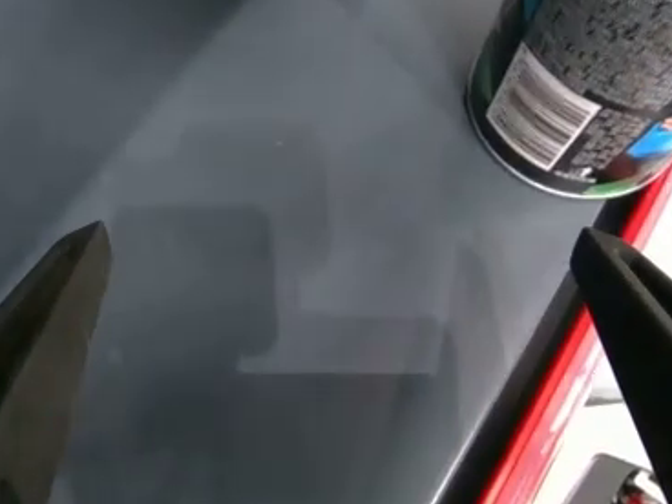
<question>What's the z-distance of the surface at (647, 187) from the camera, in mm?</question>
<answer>191 mm</answer>
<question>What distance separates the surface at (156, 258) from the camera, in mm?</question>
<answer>178 mm</answer>
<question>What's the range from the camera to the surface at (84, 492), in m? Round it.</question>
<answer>0.15 m</answer>
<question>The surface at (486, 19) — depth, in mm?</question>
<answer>210 mm</answer>
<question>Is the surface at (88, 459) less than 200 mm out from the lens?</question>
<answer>Yes</answer>
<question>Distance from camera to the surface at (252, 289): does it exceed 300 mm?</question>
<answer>No</answer>
